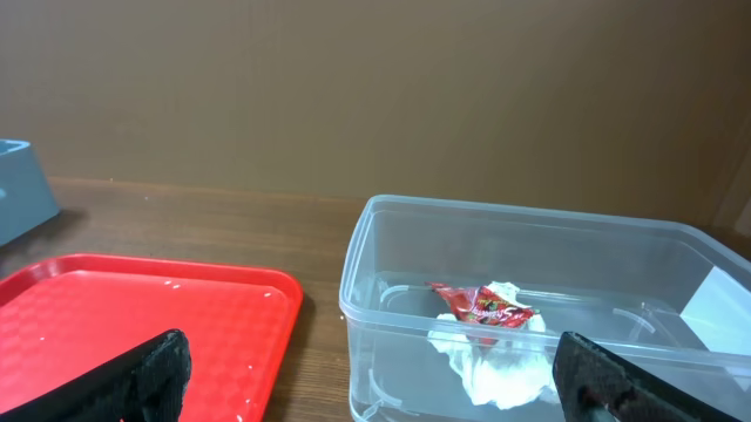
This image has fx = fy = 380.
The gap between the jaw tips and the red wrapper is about 26.4 centimetres.
